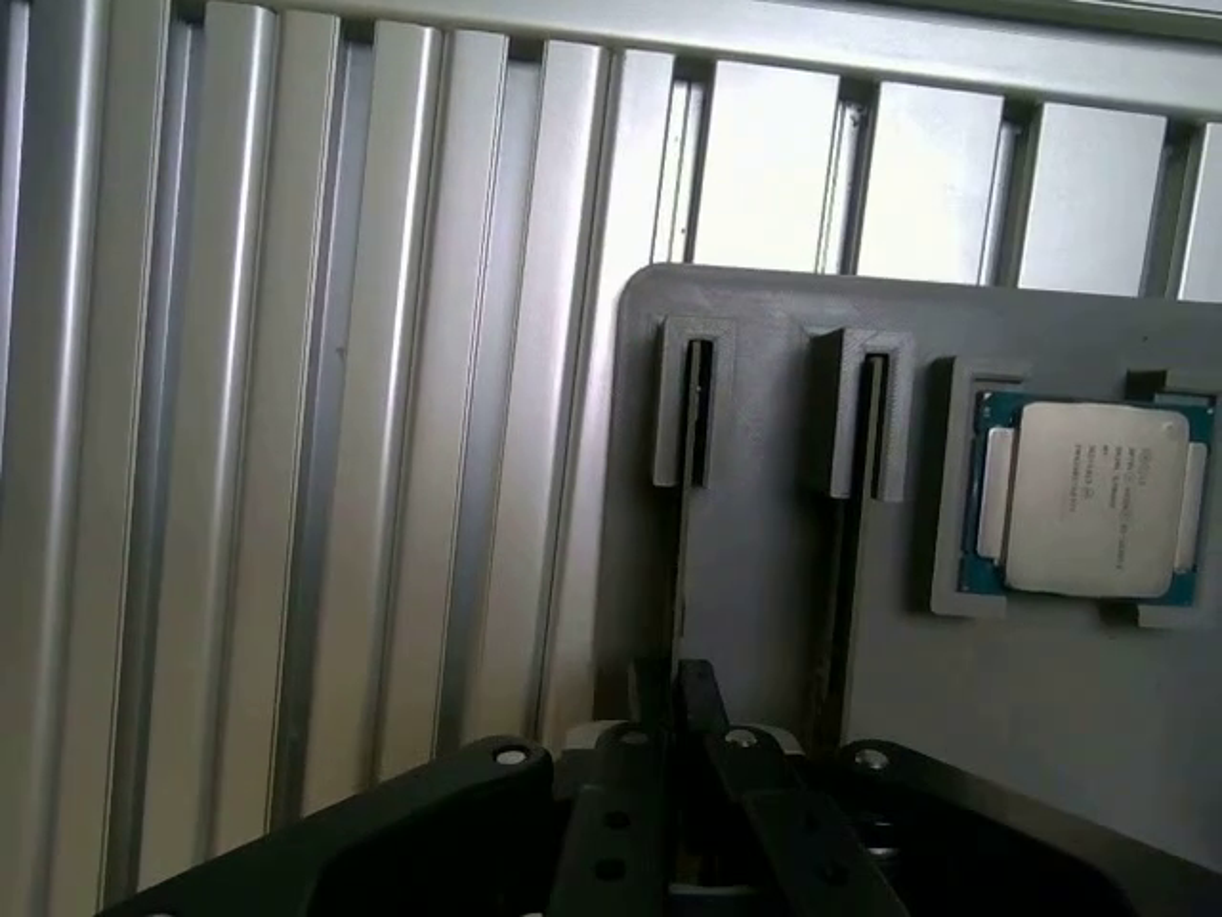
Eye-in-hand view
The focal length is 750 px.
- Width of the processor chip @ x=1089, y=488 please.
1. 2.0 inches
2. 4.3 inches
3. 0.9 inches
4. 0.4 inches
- 1. 2.0 inches
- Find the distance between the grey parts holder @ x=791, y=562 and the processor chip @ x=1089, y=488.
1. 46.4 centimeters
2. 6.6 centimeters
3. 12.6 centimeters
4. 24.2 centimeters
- 2. 6.6 centimeters
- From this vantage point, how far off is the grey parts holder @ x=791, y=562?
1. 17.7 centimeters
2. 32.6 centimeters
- 1. 17.7 centimeters
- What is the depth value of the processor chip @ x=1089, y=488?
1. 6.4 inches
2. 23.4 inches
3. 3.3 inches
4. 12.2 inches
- 1. 6.4 inches
